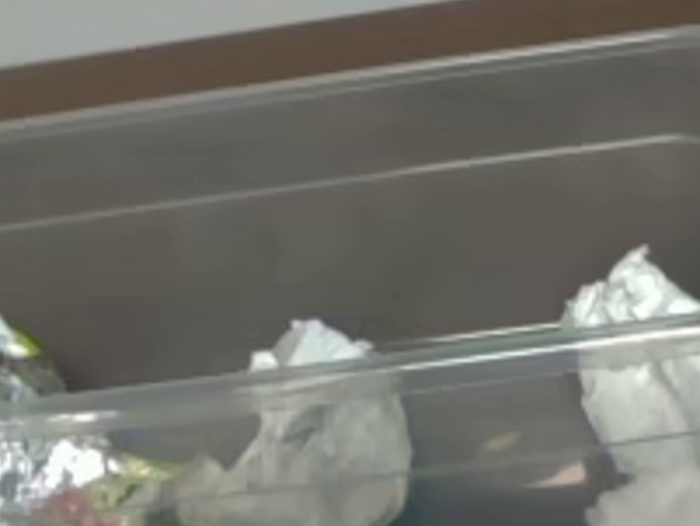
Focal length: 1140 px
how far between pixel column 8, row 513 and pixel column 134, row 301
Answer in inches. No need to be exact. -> 4 inches.
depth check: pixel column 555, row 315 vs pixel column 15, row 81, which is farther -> Pixel column 15, row 81.
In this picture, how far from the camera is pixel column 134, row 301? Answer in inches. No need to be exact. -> 15 inches.
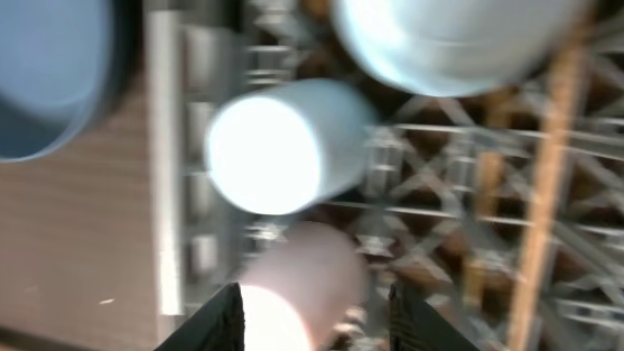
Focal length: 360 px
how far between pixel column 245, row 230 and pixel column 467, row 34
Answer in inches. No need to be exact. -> 8 inches.
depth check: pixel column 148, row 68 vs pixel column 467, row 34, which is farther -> Pixel column 148, row 68.
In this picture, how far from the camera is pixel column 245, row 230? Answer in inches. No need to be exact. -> 11 inches.
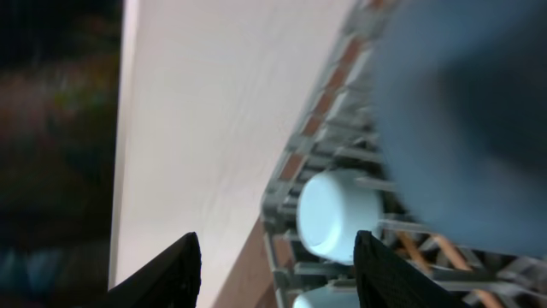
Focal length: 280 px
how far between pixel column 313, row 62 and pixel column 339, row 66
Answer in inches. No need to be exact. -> 8 inches.
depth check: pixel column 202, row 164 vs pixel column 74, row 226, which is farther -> Pixel column 74, row 226.
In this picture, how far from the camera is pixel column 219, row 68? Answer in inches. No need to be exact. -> 20 inches.
